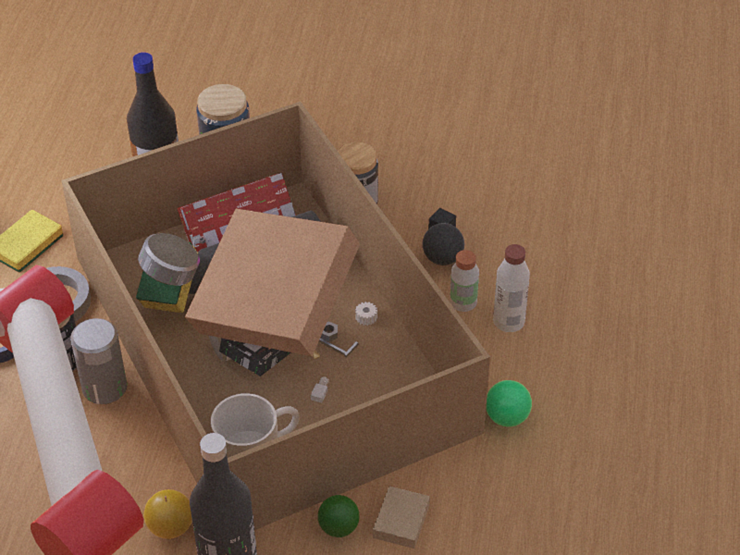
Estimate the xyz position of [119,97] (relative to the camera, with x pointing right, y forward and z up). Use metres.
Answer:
(-0.443, 2.715, 0.318)

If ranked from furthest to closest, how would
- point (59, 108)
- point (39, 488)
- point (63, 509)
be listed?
point (59, 108), point (39, 488), point (63, 509)

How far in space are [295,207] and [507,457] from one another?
0.60 m

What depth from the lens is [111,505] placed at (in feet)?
5.33

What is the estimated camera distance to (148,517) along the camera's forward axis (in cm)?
204.9

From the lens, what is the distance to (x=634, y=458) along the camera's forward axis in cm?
217.0

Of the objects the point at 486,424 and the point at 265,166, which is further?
the point at 265,166

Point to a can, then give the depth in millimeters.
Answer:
(99, 361), 2166 millimeters

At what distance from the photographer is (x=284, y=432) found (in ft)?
7.12

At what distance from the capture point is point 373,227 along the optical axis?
230.9 centimetres

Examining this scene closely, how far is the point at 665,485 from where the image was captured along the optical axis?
2138 millimetres

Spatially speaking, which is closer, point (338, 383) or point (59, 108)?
point (338, 383)

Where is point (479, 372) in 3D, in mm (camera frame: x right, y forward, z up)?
(149, 2090, -129)

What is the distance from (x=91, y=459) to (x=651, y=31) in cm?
154.9

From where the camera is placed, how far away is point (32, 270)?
201.6 cm

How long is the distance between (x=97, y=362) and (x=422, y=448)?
1.554 feet

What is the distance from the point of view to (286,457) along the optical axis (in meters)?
2.01

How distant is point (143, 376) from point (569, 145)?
85.6cm
